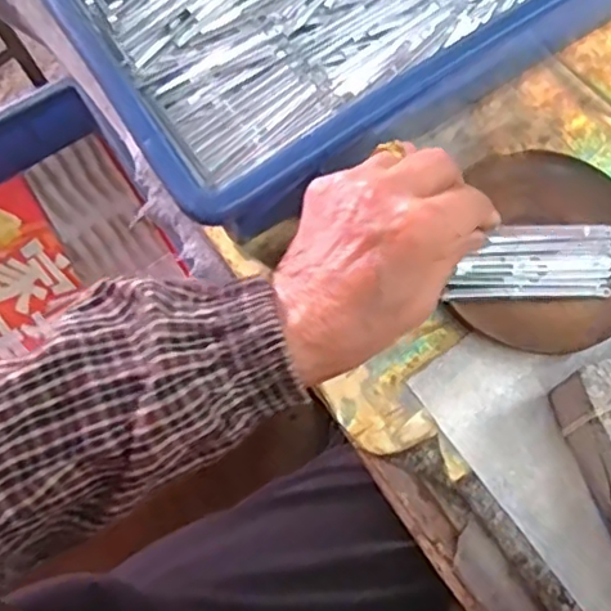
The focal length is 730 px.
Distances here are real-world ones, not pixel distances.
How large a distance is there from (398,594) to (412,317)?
177 mm

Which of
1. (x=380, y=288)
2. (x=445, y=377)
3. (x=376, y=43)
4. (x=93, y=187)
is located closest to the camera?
(x=380, y=288)

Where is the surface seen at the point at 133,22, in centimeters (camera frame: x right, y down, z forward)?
(-10.0, -16.8, 44.0)

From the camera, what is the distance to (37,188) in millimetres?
754

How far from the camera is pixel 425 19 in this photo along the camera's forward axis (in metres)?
0.411

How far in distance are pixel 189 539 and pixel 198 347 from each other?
169 mm

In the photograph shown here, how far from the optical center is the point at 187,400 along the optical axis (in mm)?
293

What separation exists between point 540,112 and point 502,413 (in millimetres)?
185

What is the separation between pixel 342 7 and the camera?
1.400 feet

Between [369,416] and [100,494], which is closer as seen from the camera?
[100,494]

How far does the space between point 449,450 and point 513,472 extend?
32mm

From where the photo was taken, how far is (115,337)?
31.8cm

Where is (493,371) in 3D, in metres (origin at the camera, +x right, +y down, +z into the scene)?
(0.097, 0.033, 0.366)

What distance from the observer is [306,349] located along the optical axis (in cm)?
30.5

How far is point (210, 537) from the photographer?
422mm

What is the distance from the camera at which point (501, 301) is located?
37.2cm

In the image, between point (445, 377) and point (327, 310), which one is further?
point (445, 377)

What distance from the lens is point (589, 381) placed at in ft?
1.002

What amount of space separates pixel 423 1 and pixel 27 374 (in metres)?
0.297

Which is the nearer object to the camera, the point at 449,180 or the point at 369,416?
the point at 449,180

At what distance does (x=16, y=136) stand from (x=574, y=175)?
54.0 cm

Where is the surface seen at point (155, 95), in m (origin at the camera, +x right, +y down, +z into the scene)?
(-0.084, -0.121, 0.427)

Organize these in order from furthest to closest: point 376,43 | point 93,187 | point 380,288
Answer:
point 93,187
point 376,43
point 380,288
